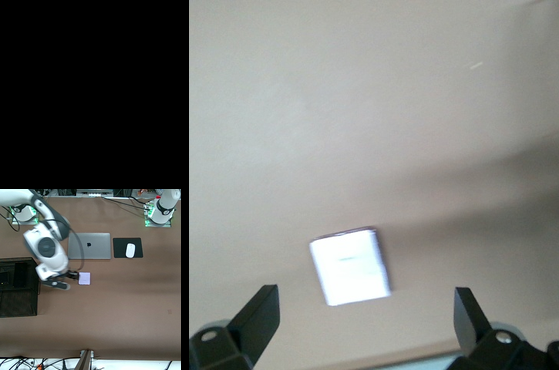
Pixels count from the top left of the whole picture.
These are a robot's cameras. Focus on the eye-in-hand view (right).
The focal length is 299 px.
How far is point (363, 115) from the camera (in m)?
0.333
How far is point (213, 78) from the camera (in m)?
0.330
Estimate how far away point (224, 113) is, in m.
0.336
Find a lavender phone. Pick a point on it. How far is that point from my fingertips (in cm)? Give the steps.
Where the fingertips would meet: pixel (369, 294), depth ≈ 16.4 cm
Lavender phone: pixel (350, 267), depth ≈ 36.0 cm
Ahead = object depth − fingertip depth = 36.0 − 16.4 = 19.6 cm
Right of the fingertips ≈ -3.6 cm
Down from the fingertips ≈ 3.9 cm
Distance = √(ahead² + right² + down²) = √(19.6² + (-3.6)² + 3.9²) = 20.3 cm
